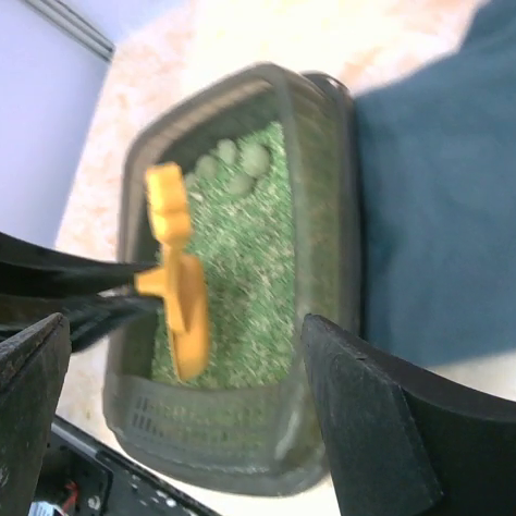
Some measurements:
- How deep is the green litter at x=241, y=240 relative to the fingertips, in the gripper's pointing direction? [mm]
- Approx. 214 millimetres.
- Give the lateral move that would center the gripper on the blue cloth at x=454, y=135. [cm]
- Right by 18.4 centimetres.
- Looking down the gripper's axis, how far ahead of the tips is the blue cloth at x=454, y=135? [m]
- Approx. 0.179 metres.
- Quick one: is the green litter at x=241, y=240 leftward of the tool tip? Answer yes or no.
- No.
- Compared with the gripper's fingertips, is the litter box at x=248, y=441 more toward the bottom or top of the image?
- Bottom.
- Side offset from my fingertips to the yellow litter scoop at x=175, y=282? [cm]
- Left by 1.1 centimetres.
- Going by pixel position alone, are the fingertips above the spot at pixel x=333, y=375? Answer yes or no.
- Yes.
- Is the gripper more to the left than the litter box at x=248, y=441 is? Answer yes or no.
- Yes.
